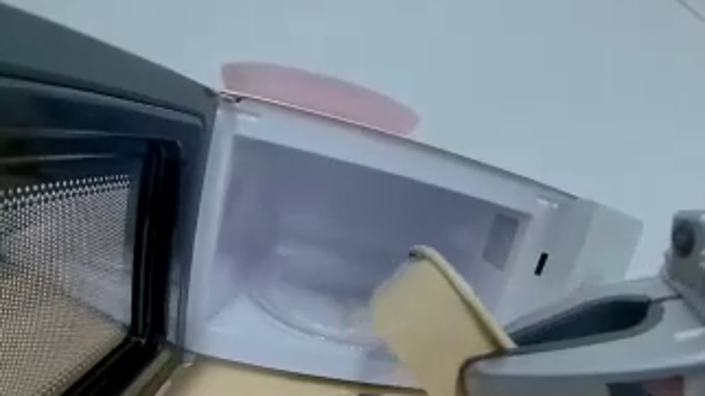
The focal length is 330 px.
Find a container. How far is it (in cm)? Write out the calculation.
Location: (428, 316)
Endpoints: (398, 362), (474, 296)
Apparent span = sqrt((474 - 398)**2 + (362 - 296)**2) = 101 px
Actual span ~ 4.8 cm
Distance = focal length * actual span / apparent span = 330 * 4.8 / 101 = 15.7 cm
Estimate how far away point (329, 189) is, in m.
0.544
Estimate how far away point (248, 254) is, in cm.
47.5
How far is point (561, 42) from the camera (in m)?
0.498
